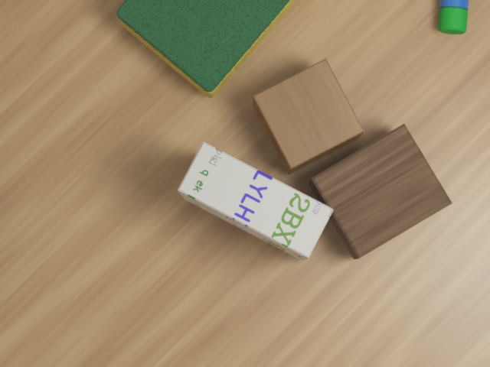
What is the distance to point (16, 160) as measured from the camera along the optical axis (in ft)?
2.654

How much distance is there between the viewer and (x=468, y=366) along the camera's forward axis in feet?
2.626

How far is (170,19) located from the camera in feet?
2.566

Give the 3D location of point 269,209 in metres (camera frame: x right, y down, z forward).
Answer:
(0.012, 0.013, 0.721)

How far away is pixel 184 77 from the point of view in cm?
80.9

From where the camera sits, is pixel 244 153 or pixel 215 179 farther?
pixel 244 153

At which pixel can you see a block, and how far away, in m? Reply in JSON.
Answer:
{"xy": [307, 116], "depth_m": 0.766}

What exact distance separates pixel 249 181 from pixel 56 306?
15.2cm

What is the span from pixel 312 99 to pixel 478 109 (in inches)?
4.17

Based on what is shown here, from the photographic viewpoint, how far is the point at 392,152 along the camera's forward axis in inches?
30.22

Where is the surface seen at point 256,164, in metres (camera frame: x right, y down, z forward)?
(0.007, -0.011, 0.809)

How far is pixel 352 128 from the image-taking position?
2.510ft

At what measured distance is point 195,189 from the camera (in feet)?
2.369

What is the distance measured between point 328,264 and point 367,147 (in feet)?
0.253

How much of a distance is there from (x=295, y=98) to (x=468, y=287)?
14.8cm

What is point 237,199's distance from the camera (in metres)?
0.722

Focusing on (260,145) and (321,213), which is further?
(260,145)
